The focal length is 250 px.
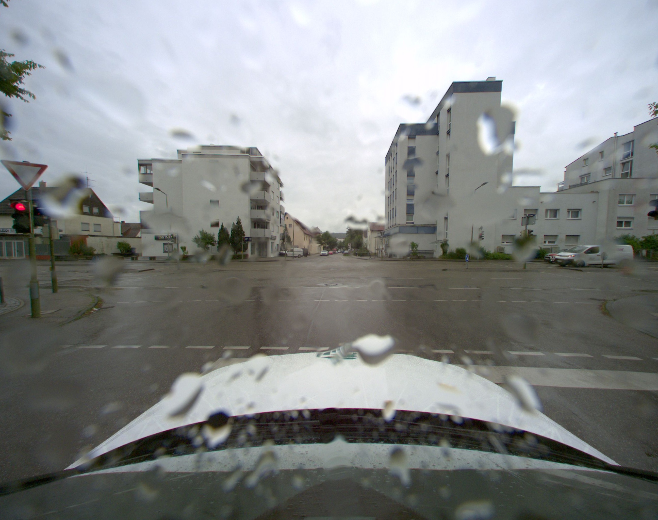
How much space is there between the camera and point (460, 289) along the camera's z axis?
38.1ft

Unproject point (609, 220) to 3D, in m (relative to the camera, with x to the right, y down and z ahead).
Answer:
(33.32, -4.53, 29.78)

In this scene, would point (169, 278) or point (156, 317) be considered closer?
point (156, 317)

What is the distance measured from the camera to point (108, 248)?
38.3 m

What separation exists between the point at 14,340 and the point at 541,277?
2234cm

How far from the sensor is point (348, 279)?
50.3ft

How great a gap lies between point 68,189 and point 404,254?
3538 centimetres

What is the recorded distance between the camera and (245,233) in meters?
35.5

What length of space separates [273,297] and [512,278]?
14.5 meters

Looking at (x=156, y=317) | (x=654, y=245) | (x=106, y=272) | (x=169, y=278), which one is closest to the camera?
(x=156, y=317)

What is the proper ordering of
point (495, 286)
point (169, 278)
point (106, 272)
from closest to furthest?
point (495, 286), point (169, 278), point (106, 272)

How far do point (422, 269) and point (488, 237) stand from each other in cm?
1659

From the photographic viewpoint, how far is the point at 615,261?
20174mm

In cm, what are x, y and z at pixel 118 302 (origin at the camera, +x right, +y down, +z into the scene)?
(-848, 169, 969)

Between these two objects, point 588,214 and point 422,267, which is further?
point 588,214

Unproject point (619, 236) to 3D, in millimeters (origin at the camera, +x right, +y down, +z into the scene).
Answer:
(34670, -2682, 29860)

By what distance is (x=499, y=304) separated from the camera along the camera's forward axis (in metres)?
8.20

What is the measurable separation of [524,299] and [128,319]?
1271 cm

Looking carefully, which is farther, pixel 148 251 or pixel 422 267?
pixel 148 251

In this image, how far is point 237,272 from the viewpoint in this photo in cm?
1945

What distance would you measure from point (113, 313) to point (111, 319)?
1327mm

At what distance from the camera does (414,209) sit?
36.7 meters

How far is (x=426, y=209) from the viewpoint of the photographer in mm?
36639
